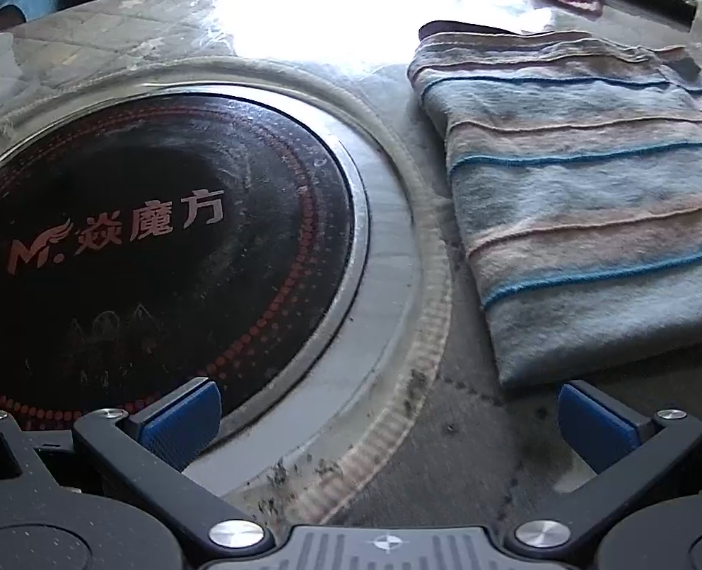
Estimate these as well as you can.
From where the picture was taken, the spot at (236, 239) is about 22.3 cm away.
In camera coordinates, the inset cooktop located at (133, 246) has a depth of 22.2 cm.
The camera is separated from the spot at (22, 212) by 23.8 cm.
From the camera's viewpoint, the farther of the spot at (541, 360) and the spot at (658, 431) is the spot at (541, 360).
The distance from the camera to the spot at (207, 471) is 15.6 cm.
